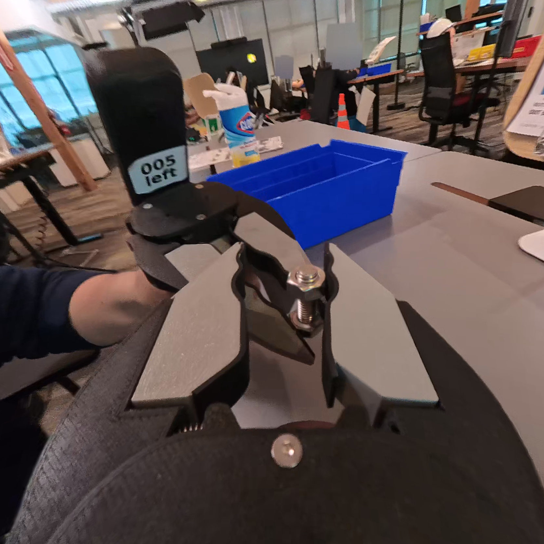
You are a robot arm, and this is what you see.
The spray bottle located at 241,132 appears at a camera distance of 71.9 centimeters.
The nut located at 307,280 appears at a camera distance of 11.2 centimeters.
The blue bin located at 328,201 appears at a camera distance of 37.8 centimeters.
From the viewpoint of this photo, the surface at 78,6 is 449.0 centimeters away.
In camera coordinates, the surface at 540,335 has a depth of 22.5 centimeters.
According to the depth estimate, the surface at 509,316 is 24.6 centimeters from the camera.
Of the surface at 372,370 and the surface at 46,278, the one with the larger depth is the surface at 46,278.
